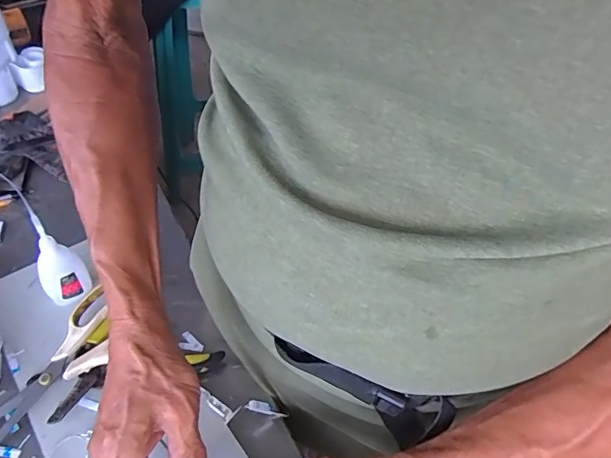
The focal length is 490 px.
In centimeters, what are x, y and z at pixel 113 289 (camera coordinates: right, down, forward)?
(-13.1, 4.1, 32.2)

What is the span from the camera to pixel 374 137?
250mm

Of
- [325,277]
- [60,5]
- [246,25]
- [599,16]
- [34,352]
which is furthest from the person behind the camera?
[34,352]

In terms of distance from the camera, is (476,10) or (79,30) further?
(79,30)

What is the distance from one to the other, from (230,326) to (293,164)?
0.205m

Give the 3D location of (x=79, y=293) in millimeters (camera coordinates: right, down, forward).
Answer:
(-234, 66, 487)

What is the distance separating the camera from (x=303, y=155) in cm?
25.3

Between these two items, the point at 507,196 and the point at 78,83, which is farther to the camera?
the point at 78,83

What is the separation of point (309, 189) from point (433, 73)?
86 millimetres

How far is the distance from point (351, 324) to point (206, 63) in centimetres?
115.2

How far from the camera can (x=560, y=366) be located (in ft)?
0.990

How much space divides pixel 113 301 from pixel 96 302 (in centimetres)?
16.7

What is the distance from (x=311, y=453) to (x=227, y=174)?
0.283 metres

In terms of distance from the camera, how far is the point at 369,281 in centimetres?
25.1

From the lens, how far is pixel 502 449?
0.892 feet

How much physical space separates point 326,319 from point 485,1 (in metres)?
0.165

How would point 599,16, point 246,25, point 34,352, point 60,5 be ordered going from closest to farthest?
point 599,16, point 246,25, point 60,5, point 34,352

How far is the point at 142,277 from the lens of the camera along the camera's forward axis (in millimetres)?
338

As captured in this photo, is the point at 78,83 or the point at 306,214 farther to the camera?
the point at 78,83

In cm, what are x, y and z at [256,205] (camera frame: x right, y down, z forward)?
(-2.8, -1.3, 27.5)

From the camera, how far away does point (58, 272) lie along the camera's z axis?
18.25 inches

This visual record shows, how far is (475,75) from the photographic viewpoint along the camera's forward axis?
18.8cm

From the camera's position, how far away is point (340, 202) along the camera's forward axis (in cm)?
25.4
